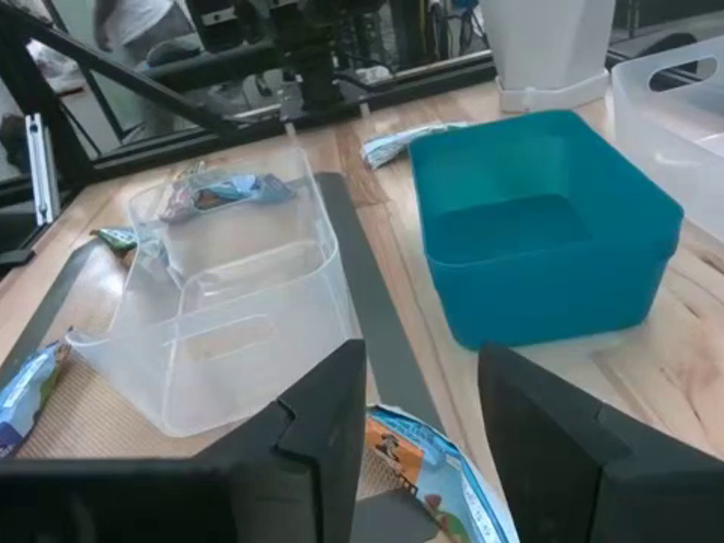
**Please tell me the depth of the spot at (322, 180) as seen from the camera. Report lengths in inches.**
21.2 inches

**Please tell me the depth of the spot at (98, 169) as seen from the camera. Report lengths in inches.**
28.5 inches

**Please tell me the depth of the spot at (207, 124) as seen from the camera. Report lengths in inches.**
27.9 inches

